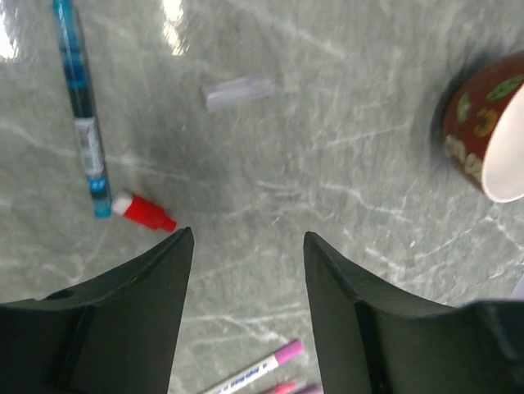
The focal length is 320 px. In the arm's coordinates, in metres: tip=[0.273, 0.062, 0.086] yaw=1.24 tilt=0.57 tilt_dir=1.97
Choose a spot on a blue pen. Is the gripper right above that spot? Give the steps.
Blue pen: at (82, 108)
Going straight down, the gripper lands at: (202, 172)
Offset right in the image ≈ -0.059 m
Offset up in the image ≈ 0.049 m
Image right, in the arm's axes = (cos(yaw), sin(yaw)) = (cos(1.24), sin(1.24)) = (0.325, 0.946)
Image up, in the arm's axes = (-sin(yaw), cos(yaw)) = (-0.946, 0.325)
Move = offset right × image right + offset up × image up = -0.059 × (0.325, 0.946) + 0.049 × (-0.946, 0.325) = (-0.066, -0.040) m
Target = tip + move = (0.273, 0.062) + (-0.066, -0.040) = (0.207, 0.022) m
Length of the move = √((-0.066)² + (-0.040)²) = 0.077 m
Lined up (within 0.02 m)? 0.077 ≥ 0.02, so no
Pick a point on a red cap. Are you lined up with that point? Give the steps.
Red cap: at (146, 212)
Going straight down, the gripper lands at: (202, 172)
Offset right in the image ≈ -0.039 m
Offset up in the image ≈ -0.016 m
Image right, in the arm's axes = (cos(yaw), sin(yaw)) = (cos(1.24), sin(1.24)) = (0.325, 0.946)
Image up, in the arm's axes = (-sin(yaw), cos(yaw)) = (-0.946, 0.325)
Move = offset right × image right + offset up × image up = -0.039 × (0.325, 0.946) + (-0.016) × (-0.946, 0.325) = (0.002, -0.042) m
Target = tip + move = (0.273, 0.062) + (0.002, -0.042) = (0.275, 0.020) m
Length of the move = √(0.002² + (-0.042)²) = 0.042 m
Lined up (within 0.02 m)? 0.042 ≥ 0.02, so no
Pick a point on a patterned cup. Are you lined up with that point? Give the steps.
Patterned cup: at (483, 123)
Going straight down, the gripper lands at: (202, 172)
Offset right in the image ≈ 0.178 m
Offset up in the image ≈ 0.028 m
Image right, in the arm's axes = (cos(yaw), sin(yaw)) = (cos(1.24), sin(1.24)) = (0.325, 0.946)
Image up, in the arm's axes = (-sin(yaw), cos(yaw)) = (-0.946, 0.325)
Move = offset right × image right + offset up × image up = 0.178 × (0.325, 0.946) + 0.028 × (-0.946, 0.325) = (0.031, 0.177) m
Target = tip + move = (0.273, 0.062) + (0.031, 0.177) = (0.304, 0.239) m
Length of the move = √(0.031² + 0.177²) = 0.180 m
Lined up (within 0.02 m)? 0.180 ≥ 0.02, so no
